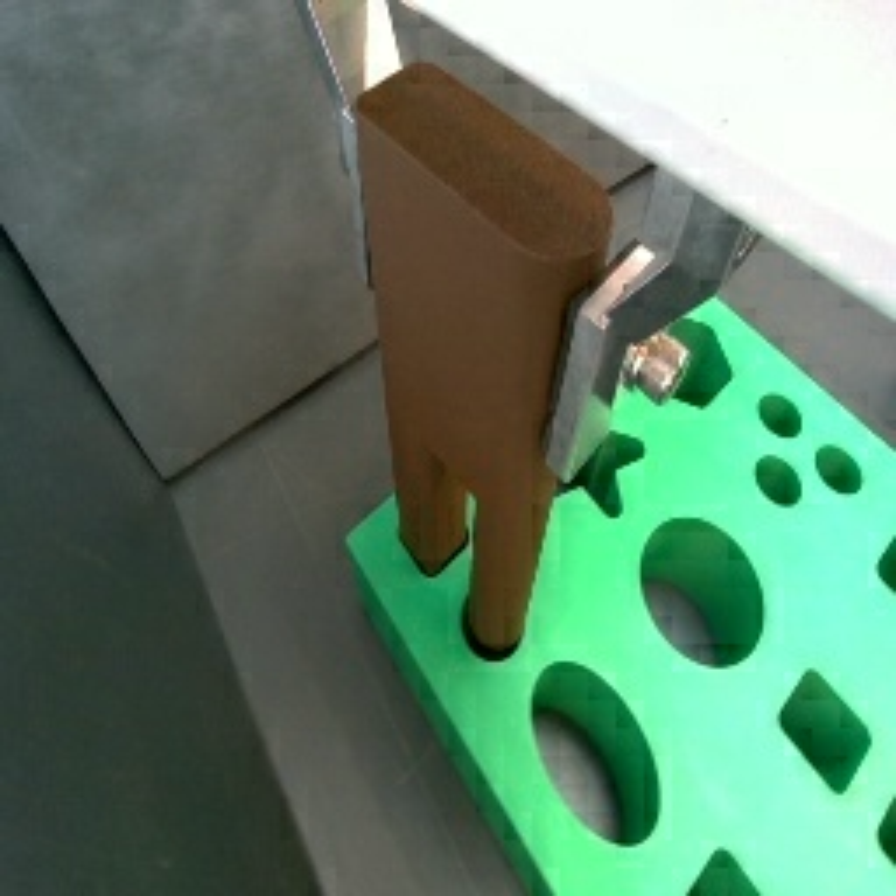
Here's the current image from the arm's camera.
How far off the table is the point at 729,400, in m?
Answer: Roughly 0.050 metres.
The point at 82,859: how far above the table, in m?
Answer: Roughly 0.108 metres.
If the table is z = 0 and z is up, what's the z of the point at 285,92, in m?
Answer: Roughly 0.102 metres.
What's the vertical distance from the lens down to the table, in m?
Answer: Roughly 0.267 metres.
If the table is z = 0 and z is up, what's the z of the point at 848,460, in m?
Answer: Roughly 0.047 metres.
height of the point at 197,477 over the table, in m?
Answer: Roughly 0.000 metres.
